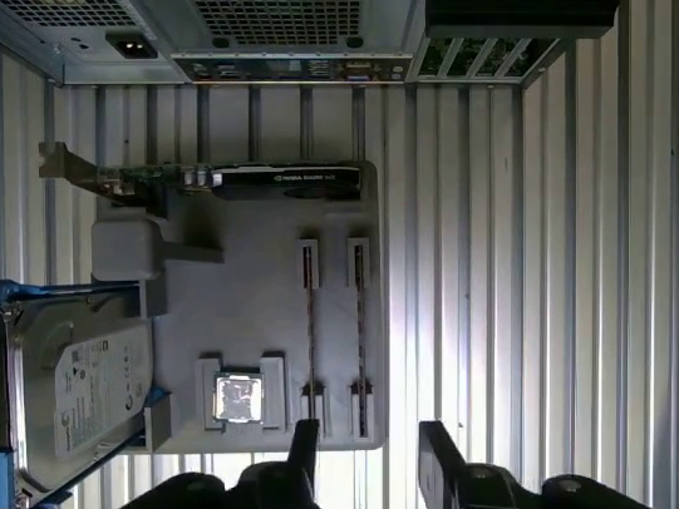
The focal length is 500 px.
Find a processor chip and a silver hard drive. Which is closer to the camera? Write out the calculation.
Processor chip: pixel (239, 390), depth ≈ 36.0 cm
Silver hard drive: pixel (65, 393), depth ≈ 26.0 cm
Depths: 26.0 < 36.0
Closer: silver hard drive
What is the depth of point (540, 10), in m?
0.231
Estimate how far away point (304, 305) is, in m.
0.368
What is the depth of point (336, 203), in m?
0.364
